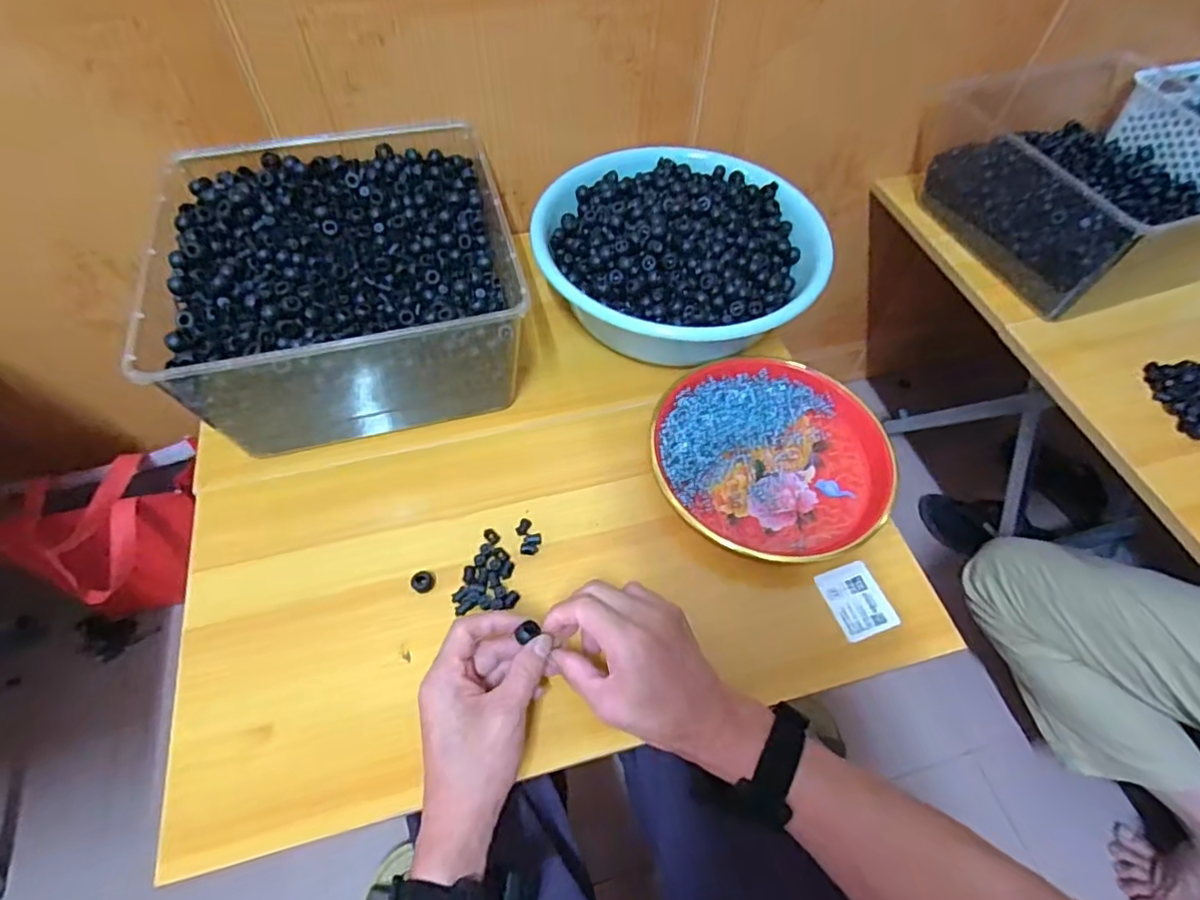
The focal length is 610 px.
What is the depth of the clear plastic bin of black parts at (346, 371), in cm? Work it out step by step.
Opposite edges: (136, 290), (527, 290)
Actual size ≈ 37.8 cm
Size in the image = 527 - 136 = 391 px
Depth = focal length × actual size / size in the image = 610 × 37.8 / 391 = 59.0 cm
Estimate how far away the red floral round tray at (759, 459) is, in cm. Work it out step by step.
Opposite edges: (652, 459), (896, 461)
Actual size ≈ 23.0 cm
Size in the image = √((896 - 652)² + (461 - 459)²) = 244 px
Depth = focal length × actual size / size in the image = 610 × 23.0 / 244 = 57.5 cm
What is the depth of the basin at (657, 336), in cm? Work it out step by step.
Opposite edges: (532, 255), (833, 255)
Actual size ≈ 32.5 cm
Size in the image = 833 - 532 = 301 px
Depth = focal length × actual size / size in the image = 610 × 32.5 / 301 = 65.9 cm
